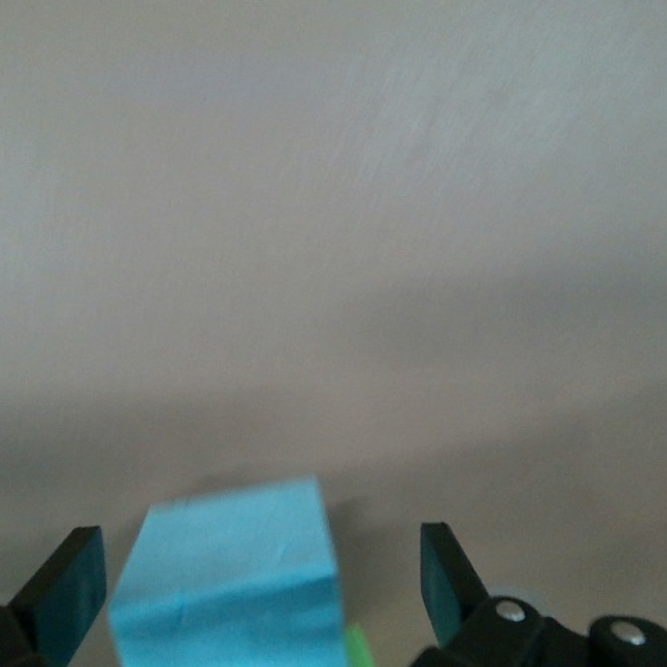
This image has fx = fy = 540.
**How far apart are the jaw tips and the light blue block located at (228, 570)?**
Estimated at 0.028m.

